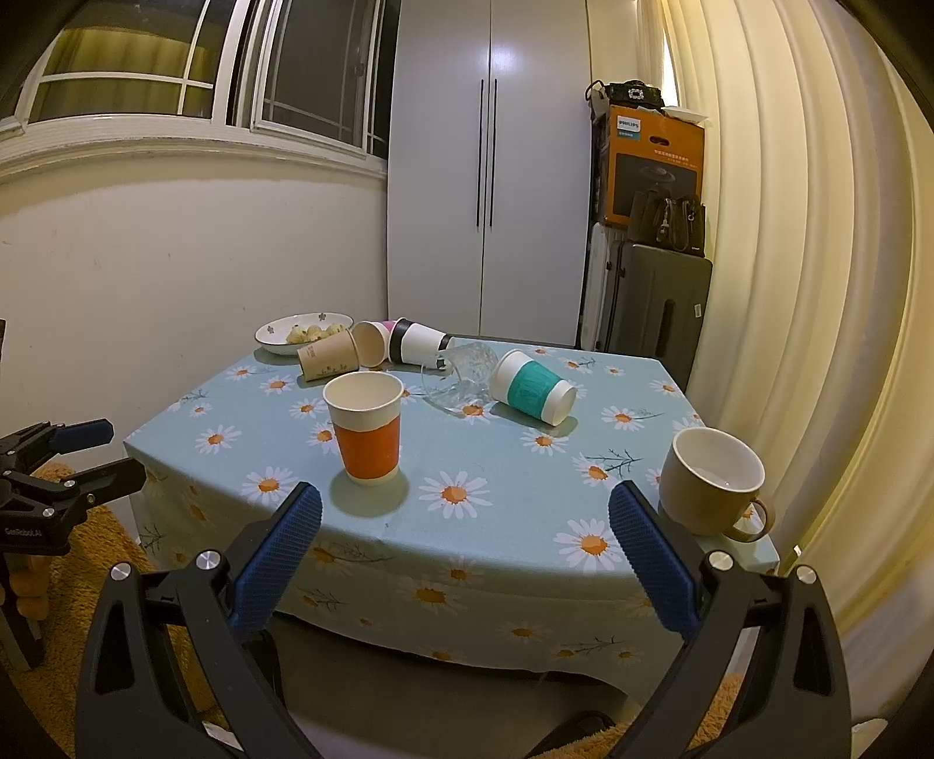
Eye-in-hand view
Input: Dragging the mouse pointer from the orange-banded cup seen at x=366, y=435 to the teal-banded cup seen at x=533, y=394 in this image, which way would it move, left or right? Return JSON.
Output: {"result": "right"}
Input: By the rule that equal-sized things look smaller with distance, which of two equal-sized objects at these positions would seem largest, the orange-banded cup seen at x=366, y=435 or the black-banded white cup seen at x=418, y=344? Return JSON.
Output: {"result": "the orange-banded cup"}
Input: A person stands across from the camera looking straight at it. To that person, is the orange-banded cup seen at x=366, y=435 on the right or left side of the teal-banded cup seen at x=533, y=394? Return JSON.
Output: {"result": "right"}
